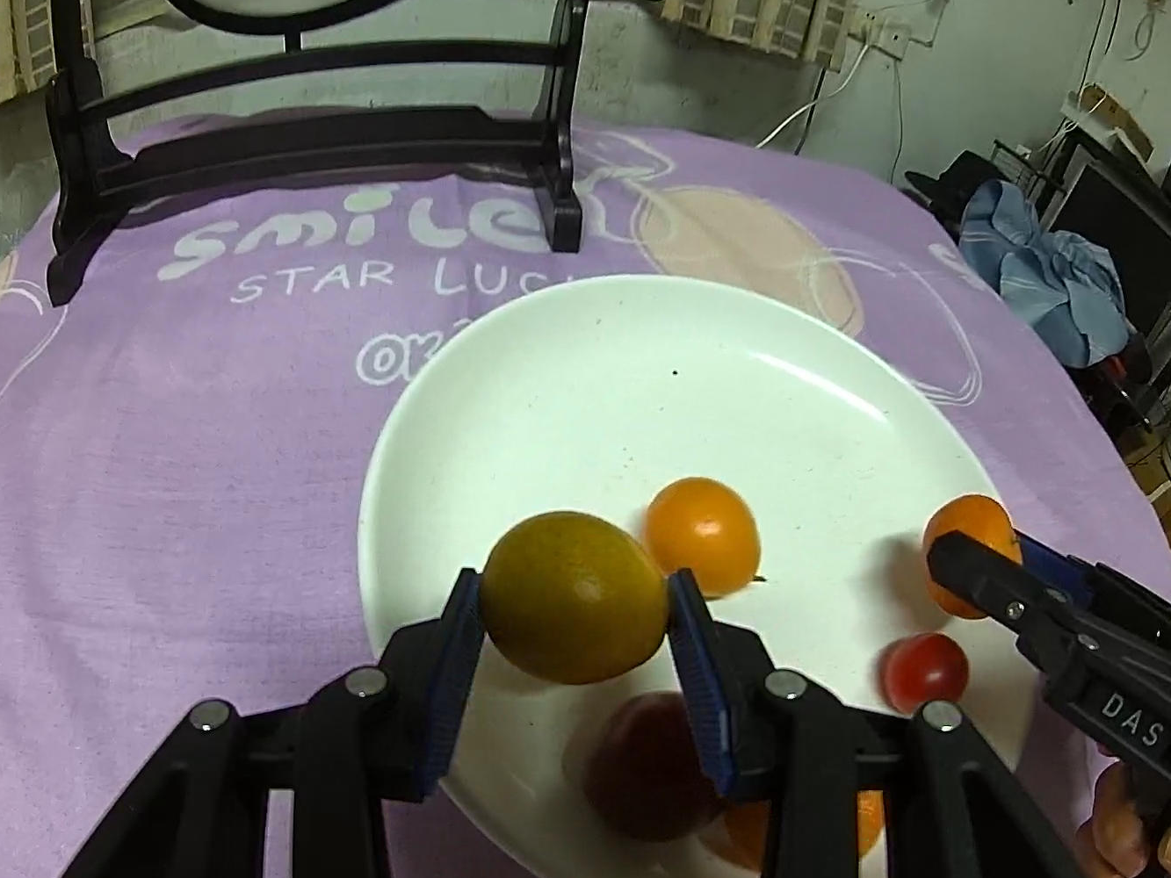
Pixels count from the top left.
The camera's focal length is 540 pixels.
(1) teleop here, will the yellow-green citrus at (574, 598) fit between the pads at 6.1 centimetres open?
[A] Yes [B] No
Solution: [A]
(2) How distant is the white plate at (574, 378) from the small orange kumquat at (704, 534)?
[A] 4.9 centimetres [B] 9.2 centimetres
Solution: [B]
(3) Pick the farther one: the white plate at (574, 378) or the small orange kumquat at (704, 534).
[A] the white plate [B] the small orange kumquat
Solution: [A]
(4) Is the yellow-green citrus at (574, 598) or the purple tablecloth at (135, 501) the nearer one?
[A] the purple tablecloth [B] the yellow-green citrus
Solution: [B]
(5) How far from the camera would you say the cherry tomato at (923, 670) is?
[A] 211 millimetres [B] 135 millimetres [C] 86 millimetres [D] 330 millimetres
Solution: [B]
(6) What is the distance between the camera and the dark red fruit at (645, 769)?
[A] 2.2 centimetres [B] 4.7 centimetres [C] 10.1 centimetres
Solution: [C]
